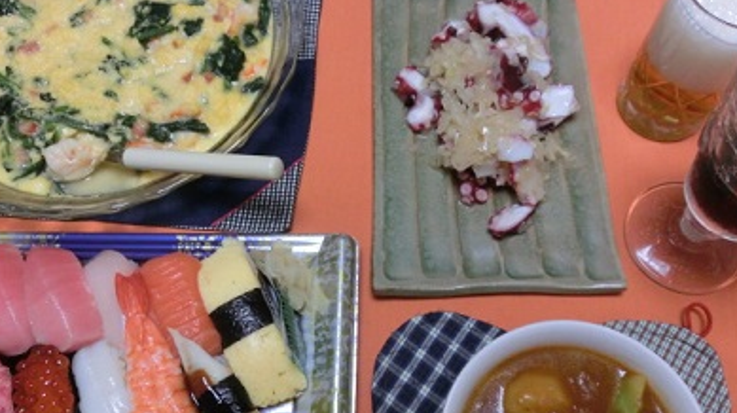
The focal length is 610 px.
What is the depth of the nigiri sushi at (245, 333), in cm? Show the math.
Opposite edges: (212, 254), (283, 403)
True size ≈ 8.3 cm
Apparent size = √((283 - 212)² + (403 - 254)²) = 165 px
Distance = focal length × true size / apparent size = 610 × 8.3 / 165 = 30.7 cm
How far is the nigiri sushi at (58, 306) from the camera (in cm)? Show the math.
Opposite edges: (36, 247), (74, 351)
True size ≈ 5.7 cm
Apparent size = √((74 - 36)² + (351 - 247)²) = 111 px
Distance = focal length × true size / apparent size = 610 × 5.7 / 111 = 31.3 cm
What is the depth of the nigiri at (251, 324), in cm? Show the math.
Opposite edges: (214, 252), (283, 403)
True size ≈ 8.4 cm
Apparent size = √((283 - 214)² + (403 - 252)²) = 166 px
Distance = focal length × true size / apparent size = 610 × 8.4 / 166 = 30.9 cm
